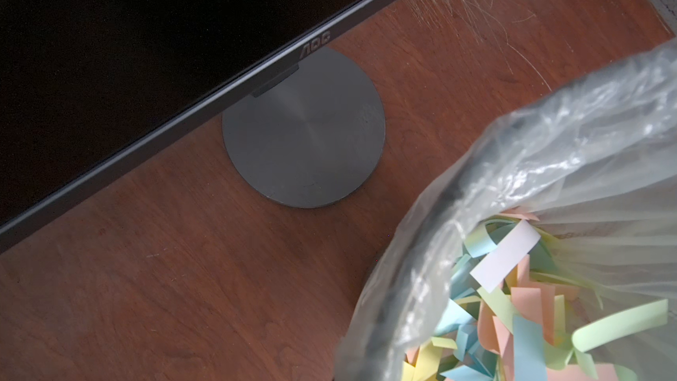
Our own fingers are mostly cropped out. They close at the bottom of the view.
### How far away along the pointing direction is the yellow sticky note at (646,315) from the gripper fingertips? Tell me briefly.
Roughly 5.3 centimetres.

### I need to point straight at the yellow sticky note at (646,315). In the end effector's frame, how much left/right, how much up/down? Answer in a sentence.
To line the gripper up with the yellow sticky note at (646,315) in its own frame, it should move 16.4 centimetres to the right and 2.8 centimetres down.

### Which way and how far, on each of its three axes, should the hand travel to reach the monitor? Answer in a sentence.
That's 10.9 centimetres to the left, 9.4 centimetres up and 7.2 centimetres forward.

